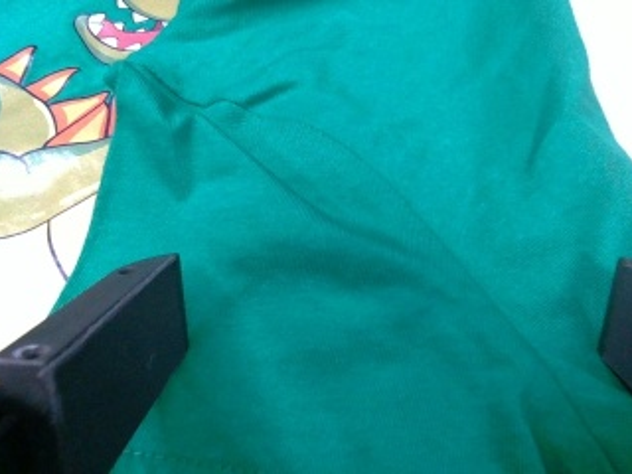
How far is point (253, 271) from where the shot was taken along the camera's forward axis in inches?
3.48

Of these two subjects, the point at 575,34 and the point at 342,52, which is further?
the point at 342,52

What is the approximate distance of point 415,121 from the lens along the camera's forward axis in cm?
10.4

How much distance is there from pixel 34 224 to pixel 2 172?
1.8 cm

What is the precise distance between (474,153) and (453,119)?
0.011 meters

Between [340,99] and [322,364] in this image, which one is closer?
[322,364]

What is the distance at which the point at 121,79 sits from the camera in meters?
0.118

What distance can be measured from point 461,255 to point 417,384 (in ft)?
0.089

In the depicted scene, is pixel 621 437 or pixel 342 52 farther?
pixel 342 52

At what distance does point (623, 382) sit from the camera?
0.237 feet

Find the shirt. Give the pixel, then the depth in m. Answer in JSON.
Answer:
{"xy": [405, 228], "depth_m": 0.089}

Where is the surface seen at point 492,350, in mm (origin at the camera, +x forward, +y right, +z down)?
(76, 32, 21)

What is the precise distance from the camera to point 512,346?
7.6cm

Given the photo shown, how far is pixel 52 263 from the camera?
0.097 m

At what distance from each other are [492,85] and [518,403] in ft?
0.241

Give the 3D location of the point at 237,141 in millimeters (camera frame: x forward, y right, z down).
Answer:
(104, -18, -23)

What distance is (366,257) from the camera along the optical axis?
0.281ft

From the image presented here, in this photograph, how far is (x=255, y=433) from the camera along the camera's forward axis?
0.076m
